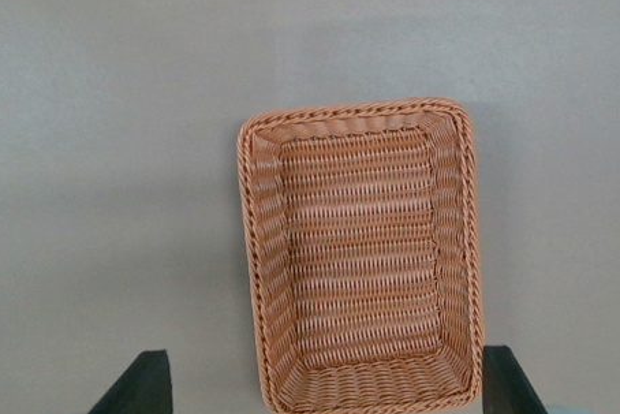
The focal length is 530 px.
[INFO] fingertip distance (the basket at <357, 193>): 443 mm
